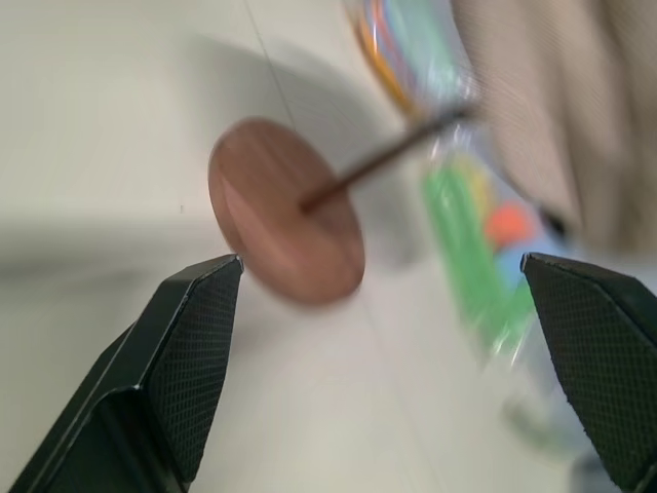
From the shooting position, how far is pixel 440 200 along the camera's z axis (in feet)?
1.59

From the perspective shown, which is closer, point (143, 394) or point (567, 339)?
point (143, 394)

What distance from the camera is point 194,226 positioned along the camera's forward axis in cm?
21.6

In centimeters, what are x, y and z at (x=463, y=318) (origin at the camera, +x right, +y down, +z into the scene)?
(14.8, 7.7, 42.7)

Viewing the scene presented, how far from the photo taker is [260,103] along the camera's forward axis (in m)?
0.31

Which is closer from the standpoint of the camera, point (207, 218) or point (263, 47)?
point (207, 218)

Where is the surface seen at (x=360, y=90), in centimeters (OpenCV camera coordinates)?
(4.4, -18.2, 47.3)

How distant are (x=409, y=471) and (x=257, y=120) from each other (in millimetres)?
265

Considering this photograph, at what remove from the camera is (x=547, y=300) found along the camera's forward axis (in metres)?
0.09

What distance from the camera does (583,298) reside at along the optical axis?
77 millimetres

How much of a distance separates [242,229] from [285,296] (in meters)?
0.05

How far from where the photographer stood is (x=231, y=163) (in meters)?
0.25

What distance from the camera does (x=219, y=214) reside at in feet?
0.76

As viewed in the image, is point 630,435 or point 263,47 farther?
point 263,47

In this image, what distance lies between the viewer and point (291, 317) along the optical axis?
244 mm

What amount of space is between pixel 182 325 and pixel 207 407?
0.02m
